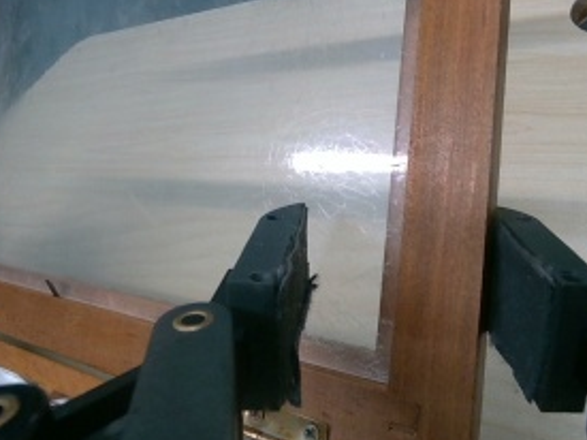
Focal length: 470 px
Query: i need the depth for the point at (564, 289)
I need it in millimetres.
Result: 65 millimetres
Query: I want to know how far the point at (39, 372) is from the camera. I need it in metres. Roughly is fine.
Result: 0.16 metres
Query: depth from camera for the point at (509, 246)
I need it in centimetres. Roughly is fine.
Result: 8 centimetres
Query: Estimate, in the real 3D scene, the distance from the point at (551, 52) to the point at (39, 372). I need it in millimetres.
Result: 248 millimetres
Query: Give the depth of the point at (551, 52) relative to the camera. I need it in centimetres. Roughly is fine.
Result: 21 centimetres
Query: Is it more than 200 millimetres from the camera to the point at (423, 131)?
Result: no
